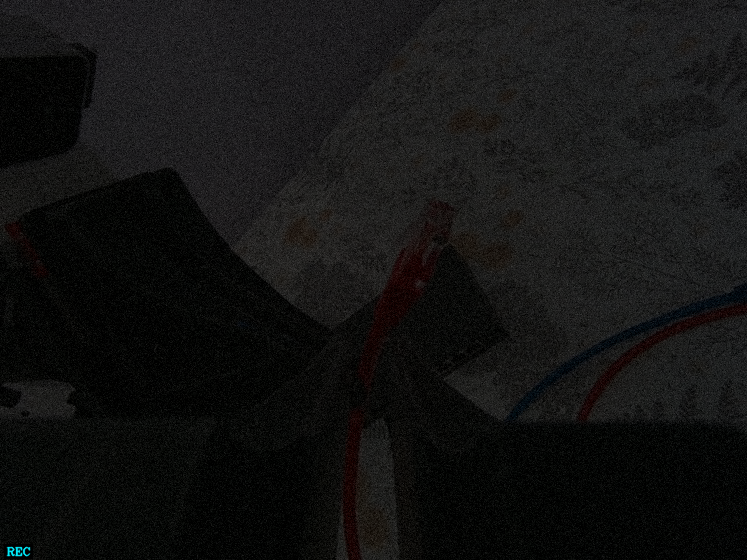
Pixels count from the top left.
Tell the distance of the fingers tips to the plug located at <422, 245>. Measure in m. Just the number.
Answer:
0.049
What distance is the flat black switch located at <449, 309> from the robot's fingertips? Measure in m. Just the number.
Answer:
0.242
